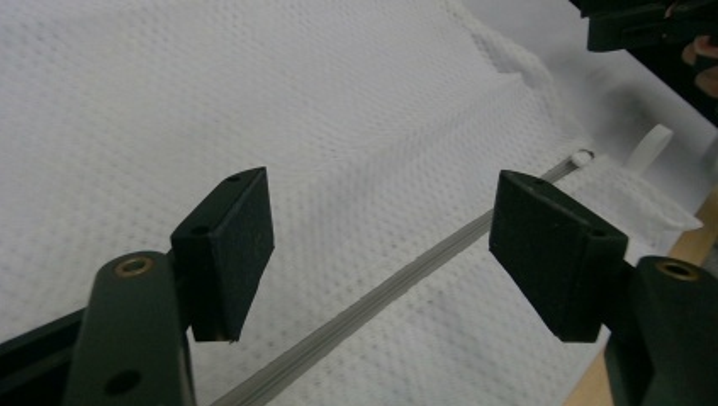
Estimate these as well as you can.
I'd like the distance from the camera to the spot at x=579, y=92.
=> 0.330 m
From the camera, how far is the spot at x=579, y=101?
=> 0.324 m
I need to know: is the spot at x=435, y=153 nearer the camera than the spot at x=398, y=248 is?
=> no
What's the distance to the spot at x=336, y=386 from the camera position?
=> 0.156 m
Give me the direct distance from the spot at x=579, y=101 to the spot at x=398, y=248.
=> 0.244 m
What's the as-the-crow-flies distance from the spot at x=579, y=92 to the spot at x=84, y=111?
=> 0.371 m
